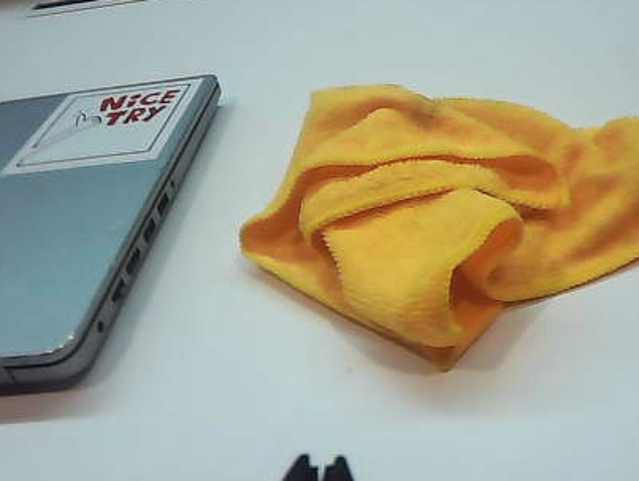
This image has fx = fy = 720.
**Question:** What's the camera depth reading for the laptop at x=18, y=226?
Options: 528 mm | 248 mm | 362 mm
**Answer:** 362 mm

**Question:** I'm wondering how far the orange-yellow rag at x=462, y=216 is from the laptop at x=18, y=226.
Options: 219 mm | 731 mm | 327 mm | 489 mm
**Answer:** 219 mm

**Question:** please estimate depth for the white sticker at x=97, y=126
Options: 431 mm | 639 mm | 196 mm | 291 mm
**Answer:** 431 mm

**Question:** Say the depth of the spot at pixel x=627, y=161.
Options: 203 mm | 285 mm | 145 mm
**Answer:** 285 mm

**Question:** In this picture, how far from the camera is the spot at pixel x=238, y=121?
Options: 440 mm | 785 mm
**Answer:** 440 mm

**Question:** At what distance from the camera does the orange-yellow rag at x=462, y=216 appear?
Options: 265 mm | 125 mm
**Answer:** 265 mm

